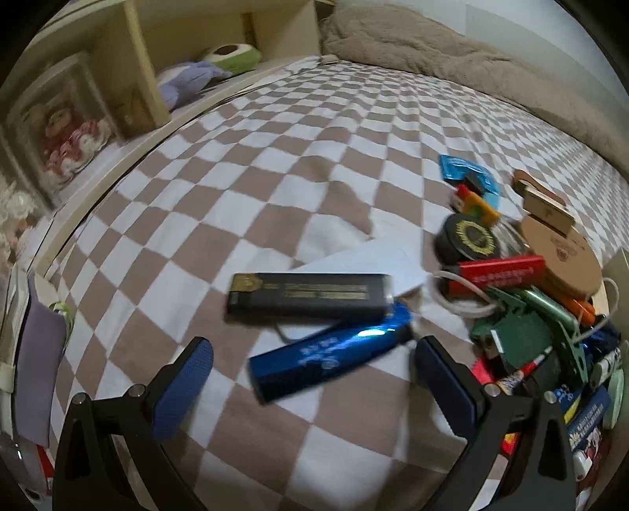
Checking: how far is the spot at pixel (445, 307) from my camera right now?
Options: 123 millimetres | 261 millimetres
123 millimetres
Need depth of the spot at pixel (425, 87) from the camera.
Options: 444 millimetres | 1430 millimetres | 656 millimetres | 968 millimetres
444 millimetres
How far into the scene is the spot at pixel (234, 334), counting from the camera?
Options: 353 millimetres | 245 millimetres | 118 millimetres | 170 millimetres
118 millimetres
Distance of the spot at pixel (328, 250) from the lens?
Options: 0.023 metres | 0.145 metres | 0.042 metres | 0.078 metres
0.145 metres
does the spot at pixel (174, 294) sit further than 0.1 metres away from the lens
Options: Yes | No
Yes
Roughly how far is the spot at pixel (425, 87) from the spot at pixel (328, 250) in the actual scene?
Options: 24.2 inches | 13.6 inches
24.2 inches
